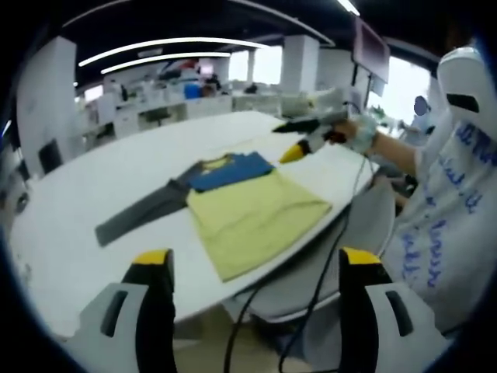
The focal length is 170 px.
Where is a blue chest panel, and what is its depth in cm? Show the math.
Pixel: (233, 169)
Edges: (188, 181), (265, 160)
Apparent size = sqrt((265 - 188)^2 + (181 - 160)^2) = 80 px
Actual size: about 29.1 cm
Depth = focal length * actual size / apparent size = 170 * 29.1 / 80 = 61.8 cm
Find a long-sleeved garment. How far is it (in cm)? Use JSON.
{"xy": [252, 214], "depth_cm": 42.3}
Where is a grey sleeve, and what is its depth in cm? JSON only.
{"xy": [140, 214], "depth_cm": 38.0}
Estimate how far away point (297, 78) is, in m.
3.676
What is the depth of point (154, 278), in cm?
6.7
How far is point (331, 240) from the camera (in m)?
0.383
